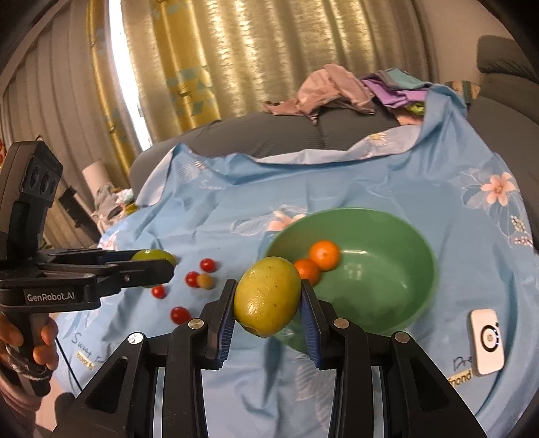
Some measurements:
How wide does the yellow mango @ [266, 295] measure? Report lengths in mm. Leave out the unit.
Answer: 33
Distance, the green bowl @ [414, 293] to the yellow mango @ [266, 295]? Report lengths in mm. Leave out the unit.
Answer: 209
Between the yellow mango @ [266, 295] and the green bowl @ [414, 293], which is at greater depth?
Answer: green bowl
